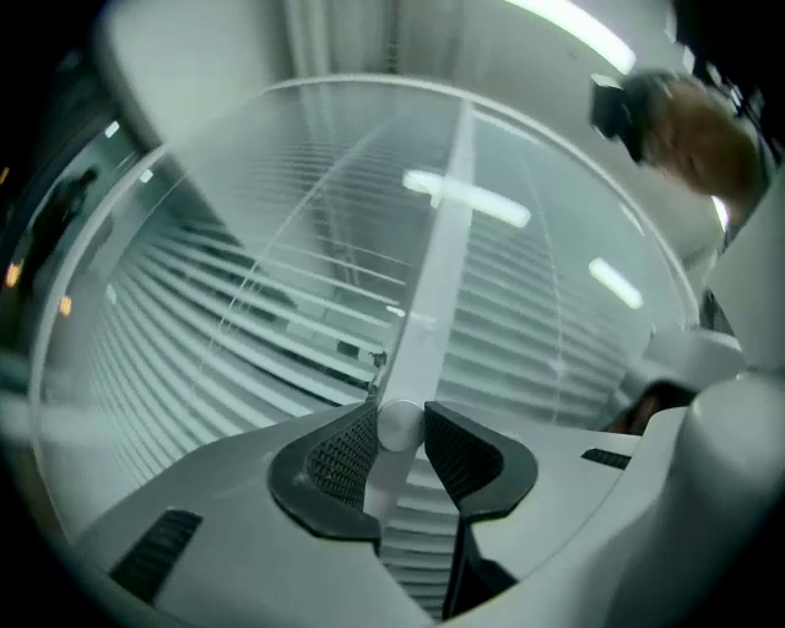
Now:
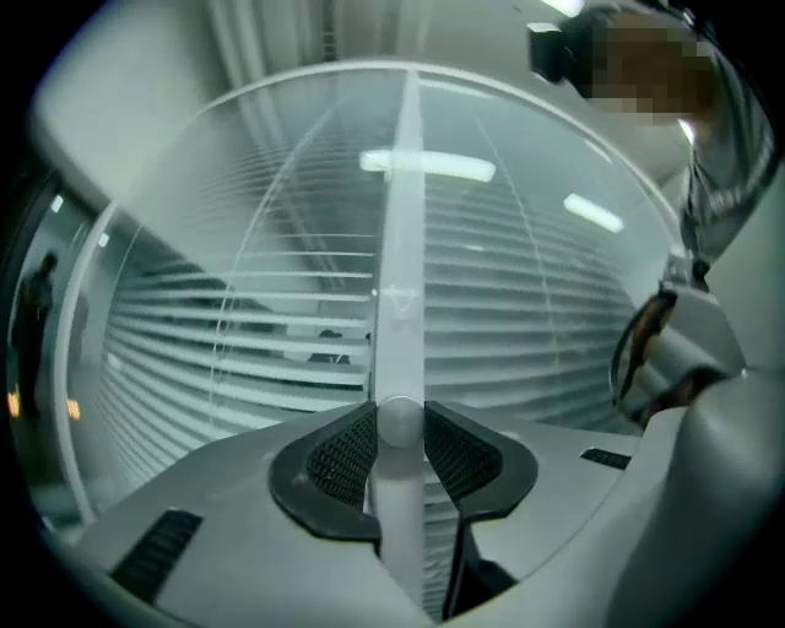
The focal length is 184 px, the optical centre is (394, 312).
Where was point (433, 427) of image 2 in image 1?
on the gripper
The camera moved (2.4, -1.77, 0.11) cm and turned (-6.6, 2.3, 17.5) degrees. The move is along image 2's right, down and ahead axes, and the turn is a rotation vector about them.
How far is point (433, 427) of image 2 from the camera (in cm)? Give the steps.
Match in image 1: it moves with the camera, so can't triangulate
Depth ≈ 10.0 cm
